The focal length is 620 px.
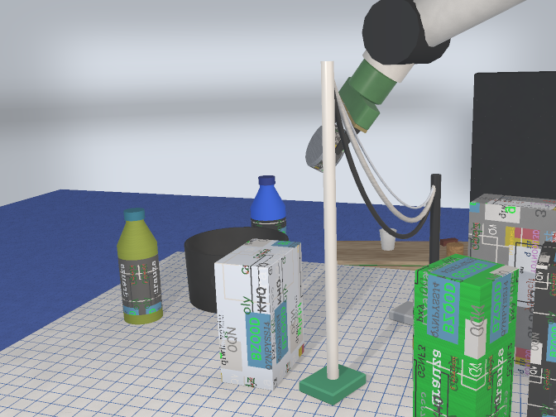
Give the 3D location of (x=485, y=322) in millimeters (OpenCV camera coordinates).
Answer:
(185, 102, 544)

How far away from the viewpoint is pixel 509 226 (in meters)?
0.710

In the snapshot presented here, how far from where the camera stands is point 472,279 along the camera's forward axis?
0.549 metres

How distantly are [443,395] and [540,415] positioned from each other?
10.3 centimetres

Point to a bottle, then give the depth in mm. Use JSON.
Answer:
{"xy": [139, 270], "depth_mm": 918}

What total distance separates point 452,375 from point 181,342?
0.423m

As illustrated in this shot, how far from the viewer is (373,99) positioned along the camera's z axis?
3.270 ft

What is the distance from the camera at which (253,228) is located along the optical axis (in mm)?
1094

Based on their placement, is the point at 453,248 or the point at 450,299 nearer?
the point at 450,299

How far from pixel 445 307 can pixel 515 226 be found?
0.661ft

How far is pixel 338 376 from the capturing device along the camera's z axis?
724 mm

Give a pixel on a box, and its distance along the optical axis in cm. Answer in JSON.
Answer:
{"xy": [260, 312], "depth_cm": 71.1}

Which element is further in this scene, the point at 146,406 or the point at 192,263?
the point at 192,263

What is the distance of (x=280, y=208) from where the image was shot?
43.02 inches

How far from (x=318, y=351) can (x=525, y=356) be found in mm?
260

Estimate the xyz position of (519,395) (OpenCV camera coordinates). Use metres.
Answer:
(0.275, 0.213, 0.693)

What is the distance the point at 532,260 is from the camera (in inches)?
27.65

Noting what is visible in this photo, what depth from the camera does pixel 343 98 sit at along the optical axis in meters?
1.052

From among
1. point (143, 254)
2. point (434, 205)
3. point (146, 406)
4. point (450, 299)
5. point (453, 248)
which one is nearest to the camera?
point (450, 299)
